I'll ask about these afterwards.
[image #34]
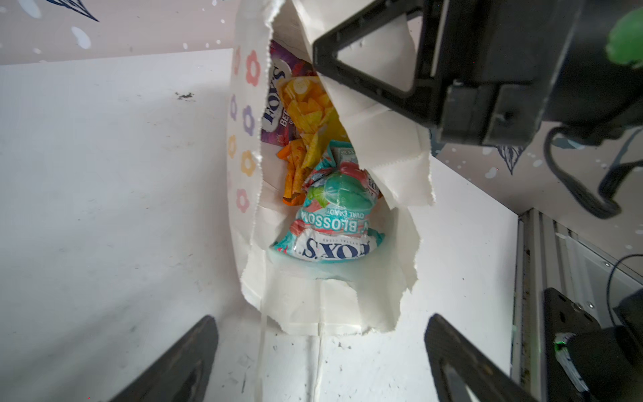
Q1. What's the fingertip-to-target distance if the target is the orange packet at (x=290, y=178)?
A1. Around 0.214 meters

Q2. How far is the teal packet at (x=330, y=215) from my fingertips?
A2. Around 0.136 meters

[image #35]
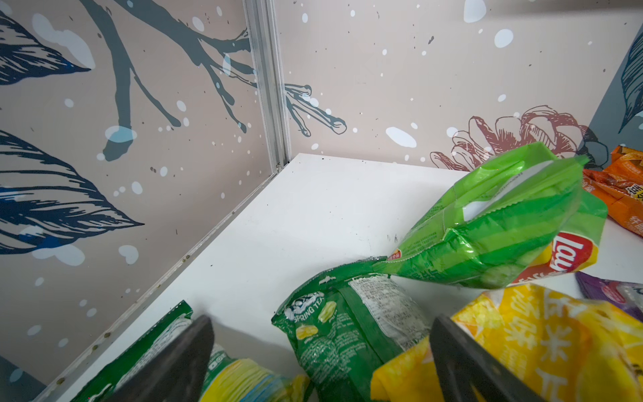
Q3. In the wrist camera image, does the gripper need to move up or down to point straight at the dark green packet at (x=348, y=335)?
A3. Down

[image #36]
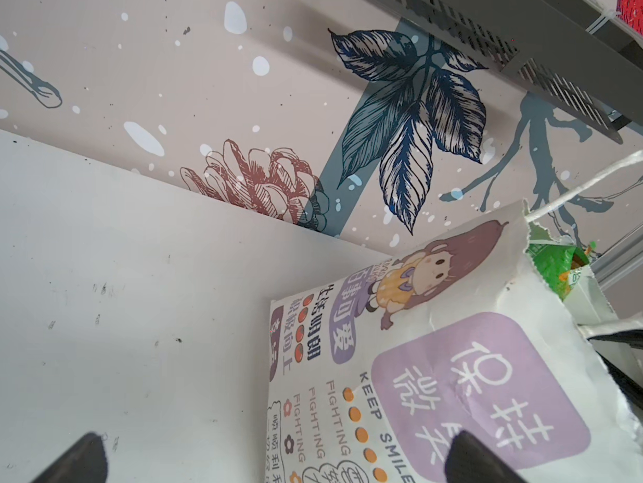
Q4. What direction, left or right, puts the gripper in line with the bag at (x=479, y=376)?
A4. Right

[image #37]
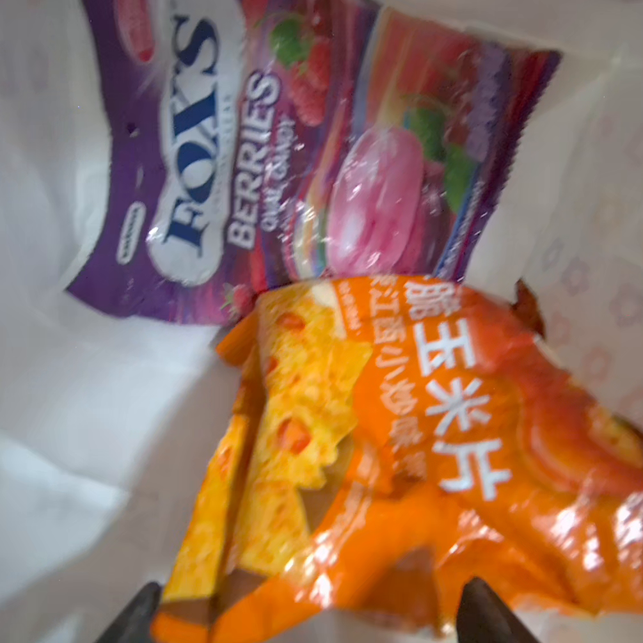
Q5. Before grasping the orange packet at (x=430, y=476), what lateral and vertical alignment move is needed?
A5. Right 0.033 meters, up 0.009 meters

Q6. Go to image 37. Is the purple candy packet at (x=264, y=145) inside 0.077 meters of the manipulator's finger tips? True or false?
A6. False

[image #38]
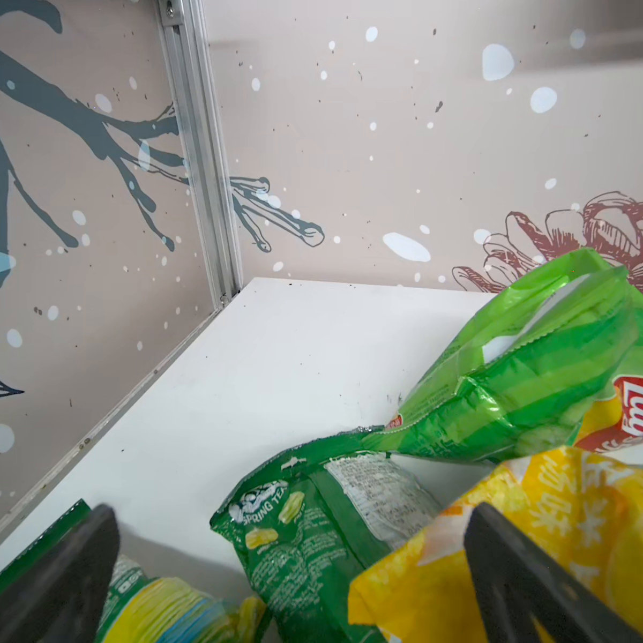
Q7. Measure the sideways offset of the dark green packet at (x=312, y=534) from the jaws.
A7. Right 0.012 meters

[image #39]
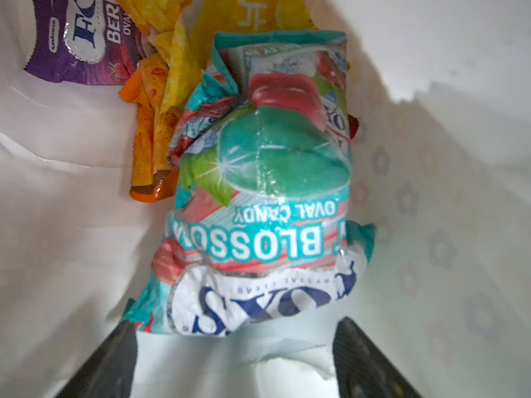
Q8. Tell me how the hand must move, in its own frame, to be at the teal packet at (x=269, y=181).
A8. Right 0.013 meters, up 0.038 meters, forward 0.026 meters

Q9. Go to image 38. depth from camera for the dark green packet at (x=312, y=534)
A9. Around 0.176 meters

